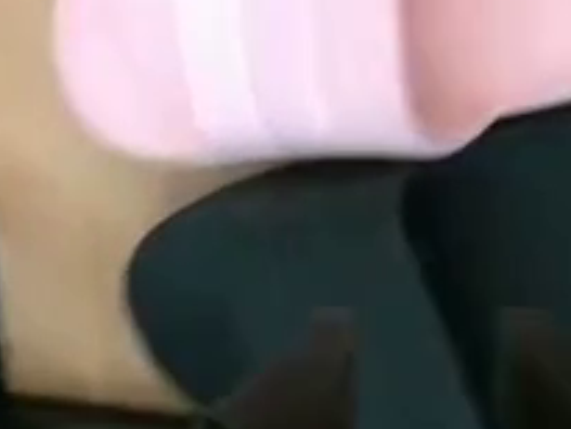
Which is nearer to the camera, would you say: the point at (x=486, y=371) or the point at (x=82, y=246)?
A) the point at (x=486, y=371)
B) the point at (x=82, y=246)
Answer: A
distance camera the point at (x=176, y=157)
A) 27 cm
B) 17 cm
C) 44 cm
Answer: A
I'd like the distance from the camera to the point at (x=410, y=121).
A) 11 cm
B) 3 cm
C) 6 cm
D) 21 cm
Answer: D
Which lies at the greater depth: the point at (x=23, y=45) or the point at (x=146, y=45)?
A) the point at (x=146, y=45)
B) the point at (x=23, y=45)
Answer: B
